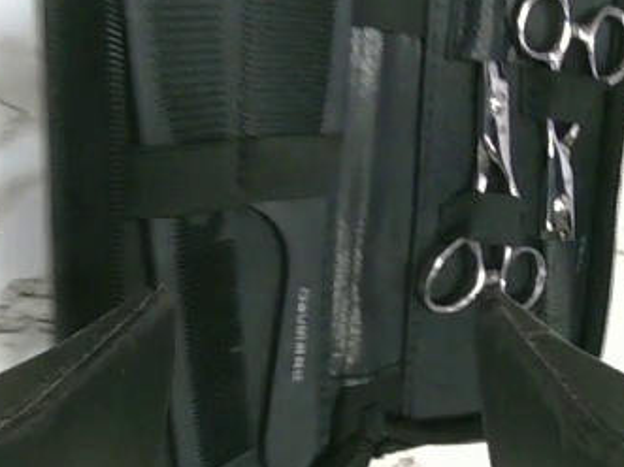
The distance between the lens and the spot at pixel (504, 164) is 256 mm.
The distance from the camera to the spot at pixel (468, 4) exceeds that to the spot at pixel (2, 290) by 36 mm.
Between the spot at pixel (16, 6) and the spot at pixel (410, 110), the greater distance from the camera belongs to the spot at pixel (410, 110).
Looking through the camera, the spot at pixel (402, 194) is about 246 mm away.
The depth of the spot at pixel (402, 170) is 244 mm.
